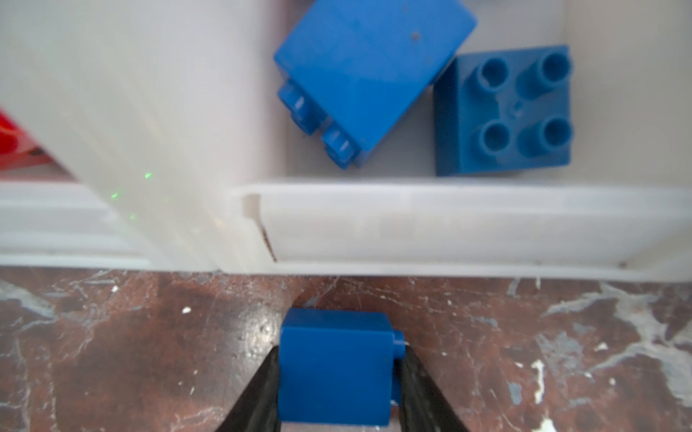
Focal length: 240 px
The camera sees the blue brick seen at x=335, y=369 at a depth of 82mm.
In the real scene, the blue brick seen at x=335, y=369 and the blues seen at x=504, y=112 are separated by 90mm, point to point.
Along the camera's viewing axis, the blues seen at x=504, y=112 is 69mm out.
